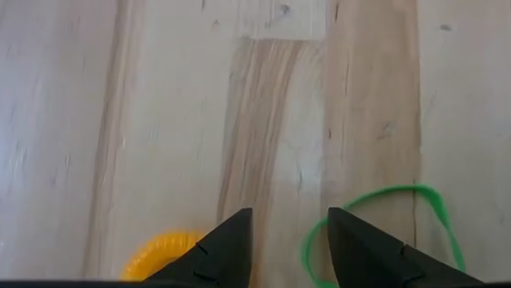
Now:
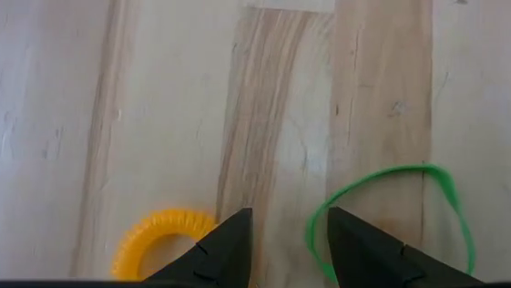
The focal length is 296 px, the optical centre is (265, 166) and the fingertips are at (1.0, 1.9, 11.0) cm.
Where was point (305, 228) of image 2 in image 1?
[301, 247]
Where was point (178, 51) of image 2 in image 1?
[178, 81]
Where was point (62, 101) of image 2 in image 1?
[70, 130]
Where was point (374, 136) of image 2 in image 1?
[366, 158]
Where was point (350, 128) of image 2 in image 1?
[342, 150]
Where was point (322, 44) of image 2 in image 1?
[314, 70]
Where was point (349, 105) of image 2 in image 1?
[341, 128]
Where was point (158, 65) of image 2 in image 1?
[159, 94]
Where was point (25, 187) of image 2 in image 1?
[35, 213]
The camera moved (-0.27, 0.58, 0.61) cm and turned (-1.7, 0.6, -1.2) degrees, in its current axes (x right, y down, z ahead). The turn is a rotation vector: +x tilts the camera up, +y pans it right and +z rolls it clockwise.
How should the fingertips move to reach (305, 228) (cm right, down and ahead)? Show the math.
Same point in image 1: (301, 247)
Lens distortion: small
Without the rotation = (301, 247) rotated by (1.7, -0.6, 1.2) degrees = (296, 238)
Shift in y = 238 − 228 = 10 px
Pixels from centre = 238 − 166 = 72 px
Depth = (focal length × move down − pixels from centre × move ahead) ÷ shift = (296 × 0.58 − 72 × 0.61) ÷ 10 = (171.68 − 43.92) ÷ 10 = 127.76 ÷ 10 = 12.8 cm
Right of the camera = (x − centre x) × depth ÷ focal length = (305 − 265) × 12.8 ÷ 296 = 1.7 cm
Down from the camera = (y − centre y) × depth ÷ focal length = (228 − 166) × 12.8 ÷ 296 = 2.7 cm
From the fingertips = (right, down, depth) − fingertips = (1.7, 2.7, 12.8) − (1.0, 1.9, 11.0) = (0.7, 0.8, 1.8) cm
Is that point where the fingertips would close? maybe
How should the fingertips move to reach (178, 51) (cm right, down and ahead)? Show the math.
Same point in image 1: (178, 81)
Lens distortion: small
Without the rotation = (178, 81) rotated by (1.7, -0.6, 1.2) degrees = (176, 69)
Shift in y = 69 − 51 = 18 px
Pixels from centre = 69 − 166 = -97 px
Depth = (focal length × move down − pixels from centre × move ahead) ÷ shift = (296 × 0.58 − (-97) × 0.61) ÷ 18 = (171.68 − (-59.17)) ÷ 18 = 230.85 ÷ 18 = 12.8 cm
Right of the camera = (x − centre x) × depth ÷ focal length = (178 − 265) × 12.8 ÷ 296 = -3.8 cm
Down from the camera = (y − centre y) × depth ÷ focal length = (51 − 166) × 12.8 ÷ 296 = -5.0 cm
From the fingertips = (right, down, depth) − fingertips = (-3.8, -5.0, 12.8) − (1.0, 1.9, 11.0) = (-4.8, -6.9, 1.8) cm
Is that point where the fingertips would close? no
